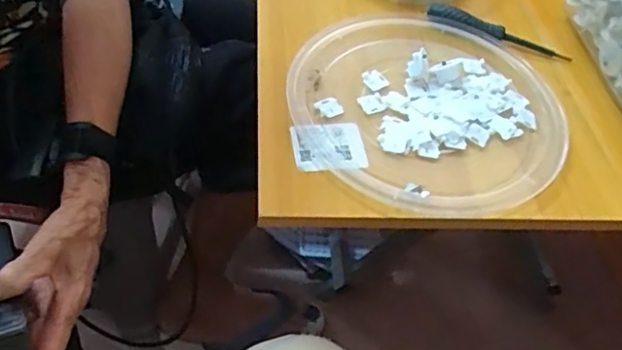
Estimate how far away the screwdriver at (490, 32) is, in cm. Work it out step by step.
Edge pixels: (426, 11), (571, 60)
Real span parallel to the image plane ≈ 15.7 cm
Span in the image = √((571 − 426)² + (60 − 11)²) = 153 px
Focal length ≈ 590 px
Depth = focal length × real span / span in the image = 590 × 15.7 / 153 = 60.5 cm
